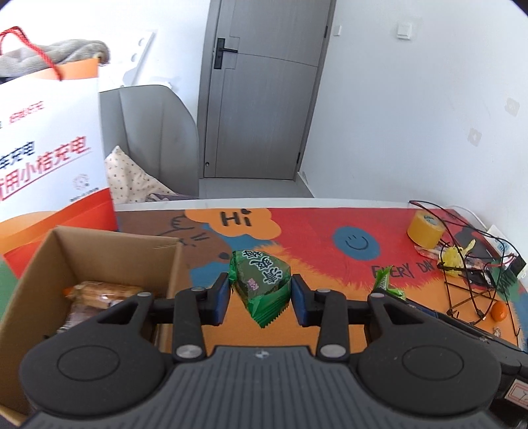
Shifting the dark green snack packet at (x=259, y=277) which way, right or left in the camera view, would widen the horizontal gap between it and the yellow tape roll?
left
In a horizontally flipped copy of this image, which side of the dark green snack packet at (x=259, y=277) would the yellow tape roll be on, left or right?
left
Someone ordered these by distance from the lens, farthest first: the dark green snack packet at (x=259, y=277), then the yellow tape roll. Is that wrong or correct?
wrong
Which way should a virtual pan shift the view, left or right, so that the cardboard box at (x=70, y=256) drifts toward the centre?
left
